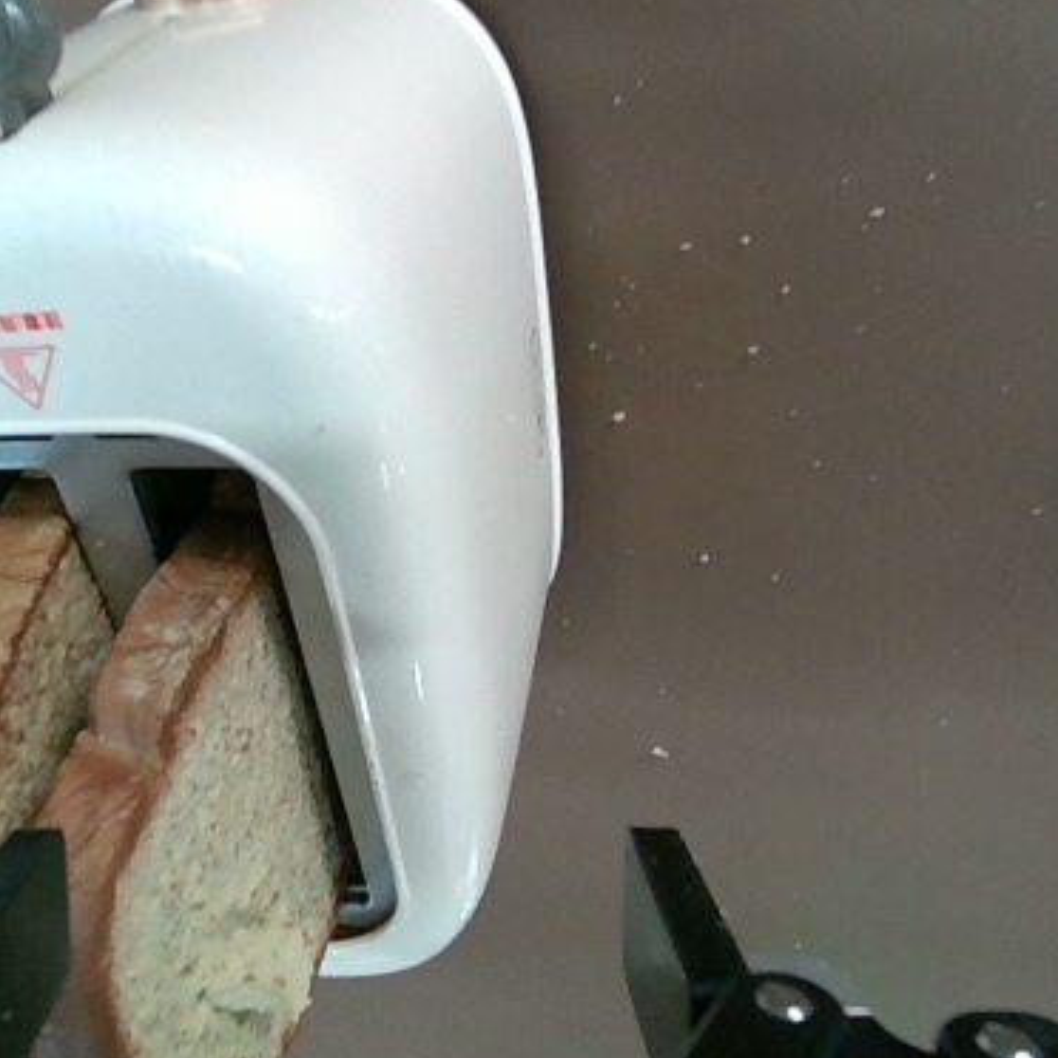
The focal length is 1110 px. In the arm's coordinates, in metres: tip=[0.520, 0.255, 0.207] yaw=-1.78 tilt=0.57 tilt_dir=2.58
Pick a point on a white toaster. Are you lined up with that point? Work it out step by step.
White toaster: at (240, 319)
Where the gripper would land: (423, 604)
Offset right in the picture ~ -0.029 m
Offset up in the picture ~ 0.060 m
Picture right, in the arm's axes = (cos(yaw), sin(yaw)) = (cos(-1.78), sin(-1.78)) = (-0.208, -0.978)
Picture up, in the arm's axes = (-sin(yaw), cos(yaw)) = (0.978, -0.208)
Move = offset right * picture right + offset up * picture up = -0.029 * (-0.208, -0.978) + 0.060 * (0.978, -0.208) = (0.065, 0.016) m
Target = tip + move = (0.520, 0.255) + (0.065, 0.016) = (0.585, 0.271) m
Length of the move = sqrt(0.065**2 + 0.016**2) = 0.067 m
Lined up (within 0.02 m)? 0.067 >= 0.02, so no
